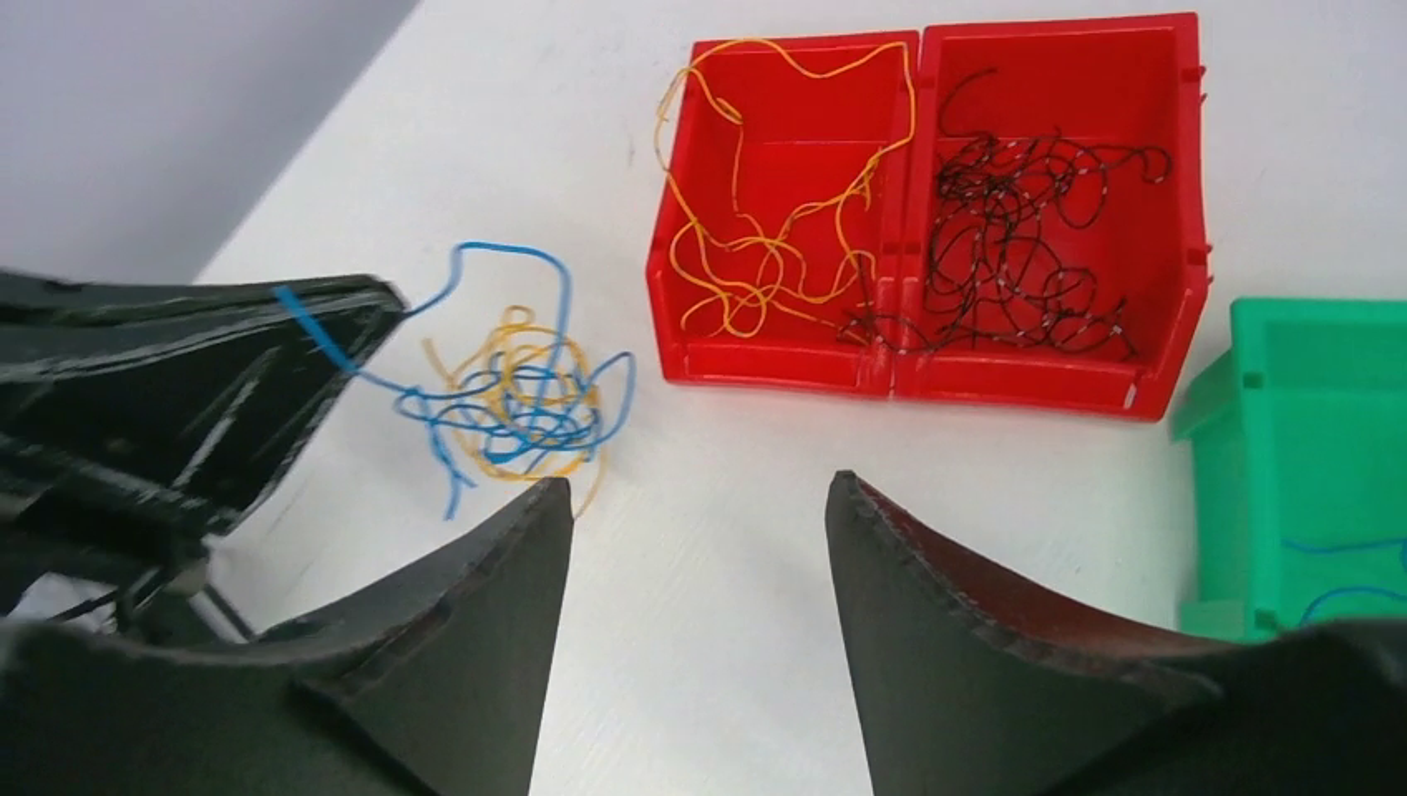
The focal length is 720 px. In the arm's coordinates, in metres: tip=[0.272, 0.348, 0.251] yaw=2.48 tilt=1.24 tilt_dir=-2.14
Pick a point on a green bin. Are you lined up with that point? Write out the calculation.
Green bin: pixel (1311, 450)
Going straight down, the gripper lands at: (830, 589)
Offset right in the image ~ 0.221 m
Offset up in the image ~ 0.054 m
Image right, in the arm's axes = (cos(yaw), sin(yaw)) = (cos(2.48), sin(2.48)) = (-0.789, 0.614)
Image up, in the arm's axes = (-sin(yaw), cos(yaw)) = (-0.614, -0.789)
Move = offset right * image right + offset up * image up = 0.221 * (-0.789, 0.614) + 0.054 * (-0.614, -0.789) = (-0.208, 0.093) m
Goal = tip + move = (0.272, 0.348) + (-0.208, 0.093) = (0.064, 0.441) m
Distance to move = sqrt((-0.208)**2 + 0.093**2) = 0.228 m
Lined up (within 0.02 m)? 0.228 >= 0.02, so no
